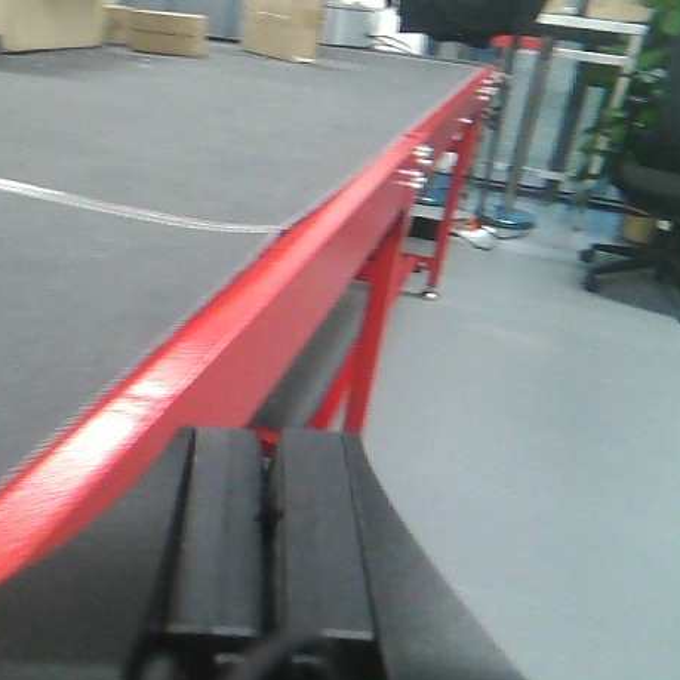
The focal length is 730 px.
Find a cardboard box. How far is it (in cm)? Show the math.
Pixel: (160, 33)
Endpoints: (131, 30), (206, 36)
Apparent size = √((206 - 131)² + (36 - 30)²) = 75 px
Physical size ≈ 20.6 cm
Depth = focal length × physical size / apparent size = 730 × 20.6 / 75 = 200.5 cm
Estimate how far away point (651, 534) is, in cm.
157.4
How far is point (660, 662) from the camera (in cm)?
124.8
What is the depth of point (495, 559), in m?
1.457
